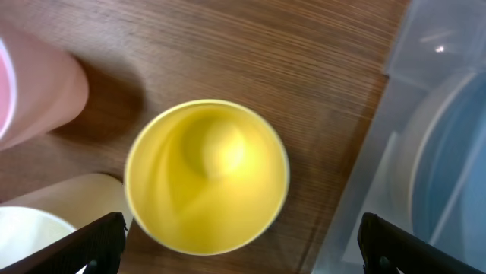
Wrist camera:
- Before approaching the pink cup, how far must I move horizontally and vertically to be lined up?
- 9.8cm to the left and 4.5cm up, then it's aligned.
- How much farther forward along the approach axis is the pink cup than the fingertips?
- Looks like 5.0cm.
